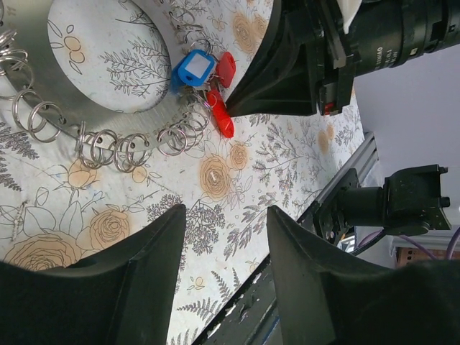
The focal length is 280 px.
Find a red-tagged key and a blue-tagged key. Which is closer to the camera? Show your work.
Red-tagged key: at (224, 121), depth ≈ 26.4 cm
Blue-tagged key: at (195, 68), depth ≈ 23.0 cm
Compare the depths: 23.0 < 26.4
Closer: blue-tagged key
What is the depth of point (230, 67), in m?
0.279
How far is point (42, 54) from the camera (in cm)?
15.8
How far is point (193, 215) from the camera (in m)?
0.234
